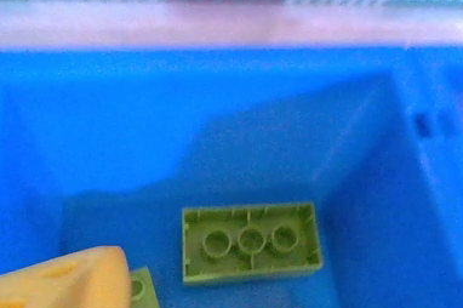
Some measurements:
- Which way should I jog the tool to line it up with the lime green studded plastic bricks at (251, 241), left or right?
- left
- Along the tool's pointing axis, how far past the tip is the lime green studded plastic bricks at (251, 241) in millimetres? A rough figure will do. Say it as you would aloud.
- one hundred twelve millimetres
